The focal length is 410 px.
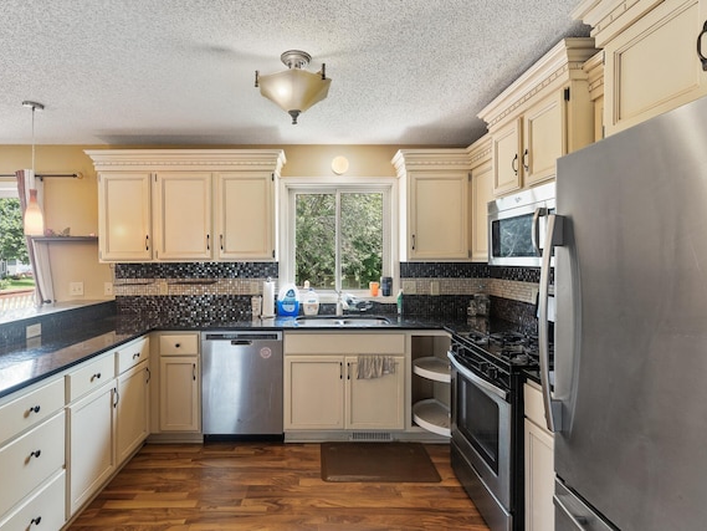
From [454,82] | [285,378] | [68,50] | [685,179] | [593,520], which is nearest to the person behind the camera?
[685,179]

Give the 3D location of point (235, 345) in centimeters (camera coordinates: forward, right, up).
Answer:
(300, -86, -58)

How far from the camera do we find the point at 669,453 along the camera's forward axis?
88 centimetres

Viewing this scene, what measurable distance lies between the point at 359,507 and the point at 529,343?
130 centimetres

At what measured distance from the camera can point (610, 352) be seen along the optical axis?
1.03 meters

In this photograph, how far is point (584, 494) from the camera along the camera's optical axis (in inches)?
45.7

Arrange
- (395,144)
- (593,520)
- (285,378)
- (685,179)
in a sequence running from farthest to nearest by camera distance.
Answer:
1. (395,144)
2. (285,378)
3. (593,520)
4. (685,179)

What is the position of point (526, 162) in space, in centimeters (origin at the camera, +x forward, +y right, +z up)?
(216, 92, 55)

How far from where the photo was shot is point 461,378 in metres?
2.40

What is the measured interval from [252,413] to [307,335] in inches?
27.3

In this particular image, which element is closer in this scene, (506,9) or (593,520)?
(593,520)

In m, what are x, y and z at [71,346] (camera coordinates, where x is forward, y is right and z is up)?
(2.40, -1.63, -0.47)

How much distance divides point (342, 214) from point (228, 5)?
2218 millimetres

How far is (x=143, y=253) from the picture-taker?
3.34 metres

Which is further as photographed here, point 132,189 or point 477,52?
point 132,189

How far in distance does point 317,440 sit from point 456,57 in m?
2.69

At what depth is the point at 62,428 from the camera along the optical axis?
1.98 metres

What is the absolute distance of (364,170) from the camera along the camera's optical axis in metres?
3.67

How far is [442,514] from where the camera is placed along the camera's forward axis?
2.20m

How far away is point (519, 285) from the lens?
9.82ft

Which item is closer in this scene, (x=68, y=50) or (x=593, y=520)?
(x=593, y=520)

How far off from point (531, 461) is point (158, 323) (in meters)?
2.73

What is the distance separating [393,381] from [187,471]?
1.49m
